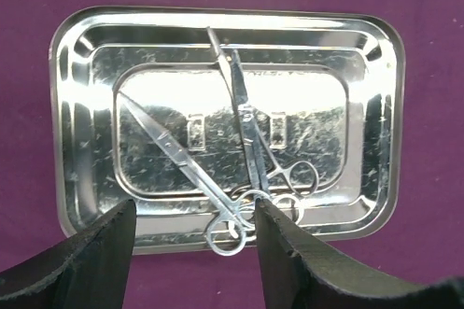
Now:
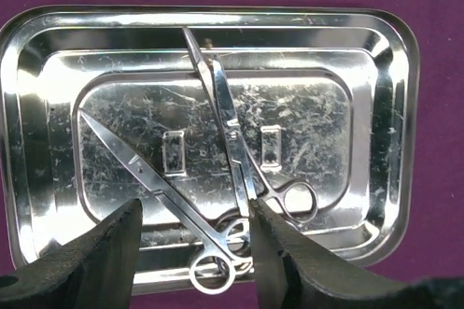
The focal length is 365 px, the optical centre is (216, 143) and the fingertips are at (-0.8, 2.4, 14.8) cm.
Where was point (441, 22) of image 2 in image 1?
[424, 28]
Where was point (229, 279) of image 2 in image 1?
[241, 243]
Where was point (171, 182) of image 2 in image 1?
[193, 157]
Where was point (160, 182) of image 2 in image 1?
[184, 156]
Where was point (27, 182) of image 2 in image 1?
[73, 153]
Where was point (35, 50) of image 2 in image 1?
[87, 42]
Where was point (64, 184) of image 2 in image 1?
[103, 156]
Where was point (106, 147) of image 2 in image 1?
[141, 125]
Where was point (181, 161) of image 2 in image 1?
[202, 139]
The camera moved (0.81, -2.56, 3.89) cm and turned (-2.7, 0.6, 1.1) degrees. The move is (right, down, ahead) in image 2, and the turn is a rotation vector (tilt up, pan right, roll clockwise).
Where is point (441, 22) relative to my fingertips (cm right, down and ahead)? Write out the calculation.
Same point in image 1: (424, 28)
Lens distortion: small
With the camera's turn undone = (424, 28) rotated by (2.7, -0.6, -1.1) degrees = (420, 6)
Disparity in x = 420 - 441 = -21 px
Pixels from centre = 420 - 216 = 204 px
Depth = (focal length × move right - pixels from centre × move ahead) / disparity = (365 × 0.81 - 204 × 3.89) / (-21) = (295.65 - 793.56) / (-21) = -497.91 / (-21) = 23.7 cm
Right of the camera ≈ 14.8 cm
Down from the camera ≈ -7.9 cm
From the fingertips = (right, down, depth) - fingertips = (14.8, -7.9, 23.7) - (-0.8, 2.4, 14.8) = (15.6, -10.3, 8.9) cm
Between the fingers? no
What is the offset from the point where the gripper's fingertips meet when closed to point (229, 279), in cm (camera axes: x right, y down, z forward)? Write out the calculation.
Same point in image 1: (241, 243)
Lens distortion: small
With the camera's turn undone = (241, 243) rotated by (2.7, -0.6, -1.1) degrees = (239, 224)
Disparity in y = 224 - 279 = -55 px
Pixels from centre = 224 - 143 = 81 px
Depth = (focal length × move down - pixels from centre × move ahead) / disparity = (365 × (-2.56) - 81 × 3.89) / (-55) = (-934.4 - 315.09) / (-55) = -1249.49 / (-55) = 22.7 cm
Right of the camera = (x - centre x) × depth / focal length = (229 - 216) × 22.7 / 365 = 0.8 cm
Down from the camera = (y - centre y) × depth / focal length = (279 - 143) × 22.7 / 365 = 8.5 cm
From the fingertips = (right, down, depth) - fingertips = (0.8, 8.5, 22.7) - (-0.8, 2.4, 14.8) = (1.6, 6.1, 7.9) cm
Between the fingers? no
